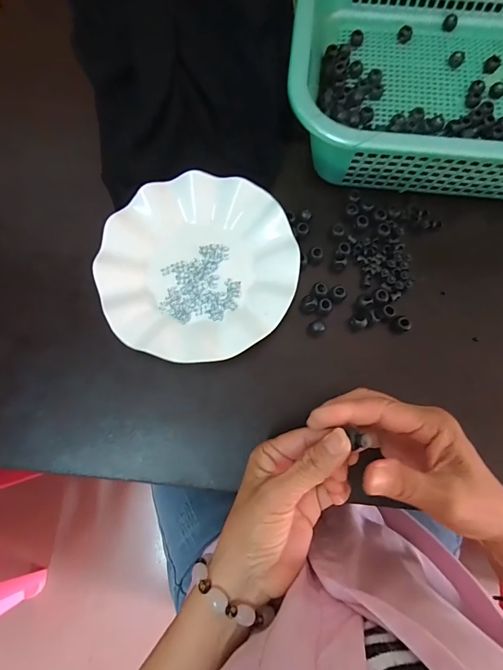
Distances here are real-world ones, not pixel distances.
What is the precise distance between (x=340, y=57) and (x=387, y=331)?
1.006 ft

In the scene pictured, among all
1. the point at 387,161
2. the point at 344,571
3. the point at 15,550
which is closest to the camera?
the point at 344,571

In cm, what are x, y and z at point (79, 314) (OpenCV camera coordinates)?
(-16.8, -2.0, 35.7)

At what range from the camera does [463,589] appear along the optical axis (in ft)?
1.128

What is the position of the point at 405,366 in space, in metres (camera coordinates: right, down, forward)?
(0.146, 0.030, 0.346)

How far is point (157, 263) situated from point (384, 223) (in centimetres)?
22.6

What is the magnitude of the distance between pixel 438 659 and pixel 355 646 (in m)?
0.040

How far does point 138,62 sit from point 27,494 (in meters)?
1.013

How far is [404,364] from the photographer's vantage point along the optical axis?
13.64 inches

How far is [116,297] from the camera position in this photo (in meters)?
0.339

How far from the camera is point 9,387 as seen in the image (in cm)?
33.8

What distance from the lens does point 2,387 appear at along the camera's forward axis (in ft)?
1.106

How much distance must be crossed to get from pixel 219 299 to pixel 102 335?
0.388 feet

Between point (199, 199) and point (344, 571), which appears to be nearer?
point (344, 571)

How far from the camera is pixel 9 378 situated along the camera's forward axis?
0.341 metres

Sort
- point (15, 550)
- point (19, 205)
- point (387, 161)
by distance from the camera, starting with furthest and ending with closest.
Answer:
point (15, 550) > point (19, 205) > point (387, 161)

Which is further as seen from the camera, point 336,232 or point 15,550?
point 15,550

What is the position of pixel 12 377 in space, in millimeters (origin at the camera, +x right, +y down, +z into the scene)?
(-224, 40, 343)

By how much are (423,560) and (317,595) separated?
0.167 metres

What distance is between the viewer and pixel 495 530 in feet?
0.748

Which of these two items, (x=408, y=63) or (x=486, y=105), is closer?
(x=486, y=105)

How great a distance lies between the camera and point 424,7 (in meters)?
0.415

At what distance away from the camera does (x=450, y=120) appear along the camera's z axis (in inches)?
15.04
